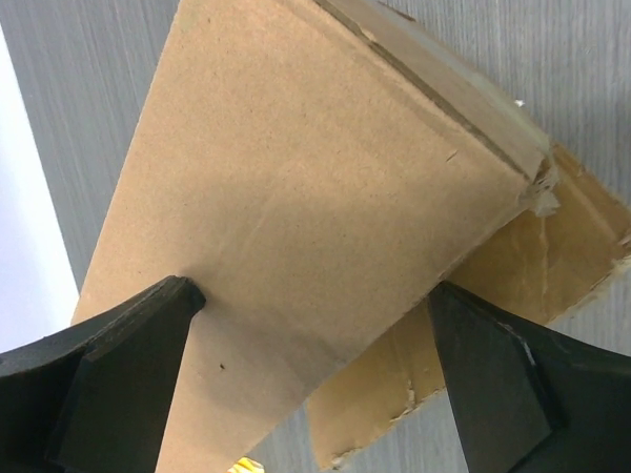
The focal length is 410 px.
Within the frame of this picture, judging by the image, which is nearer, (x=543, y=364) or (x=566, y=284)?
(x=543, y=364)

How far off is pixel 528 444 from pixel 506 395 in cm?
1.1

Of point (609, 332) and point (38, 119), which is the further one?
point (38, 119)

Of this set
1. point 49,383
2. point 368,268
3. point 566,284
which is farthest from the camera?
point 566,284

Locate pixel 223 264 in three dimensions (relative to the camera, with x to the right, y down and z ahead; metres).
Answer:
(-0.030, 0.009, 0.136)

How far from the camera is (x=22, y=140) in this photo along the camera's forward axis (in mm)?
493

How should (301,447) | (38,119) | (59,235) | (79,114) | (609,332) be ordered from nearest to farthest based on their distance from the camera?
(609,332)
(301,447)
(79,114)
(38,119)
(59,235)

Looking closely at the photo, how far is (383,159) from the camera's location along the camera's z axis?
10.0 centimetres

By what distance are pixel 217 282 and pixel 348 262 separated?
0.050 m

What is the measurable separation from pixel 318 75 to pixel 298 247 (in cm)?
4.7

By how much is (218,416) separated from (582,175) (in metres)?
0.194

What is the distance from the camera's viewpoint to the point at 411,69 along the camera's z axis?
95 millimetres

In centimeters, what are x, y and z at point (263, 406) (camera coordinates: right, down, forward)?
(-1.9, 6.2, 15.0)

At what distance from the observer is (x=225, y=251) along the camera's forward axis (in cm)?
13.4

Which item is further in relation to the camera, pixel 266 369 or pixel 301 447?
pixel 301 447

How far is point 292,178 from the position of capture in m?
0.113

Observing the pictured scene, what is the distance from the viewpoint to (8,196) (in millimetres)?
489

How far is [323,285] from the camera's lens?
0.120m

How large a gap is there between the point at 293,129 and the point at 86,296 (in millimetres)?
129

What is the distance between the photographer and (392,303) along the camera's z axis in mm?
112

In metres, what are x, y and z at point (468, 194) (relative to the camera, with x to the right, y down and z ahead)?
(0.035, -0.009, 0.093)

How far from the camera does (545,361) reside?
0.251ft
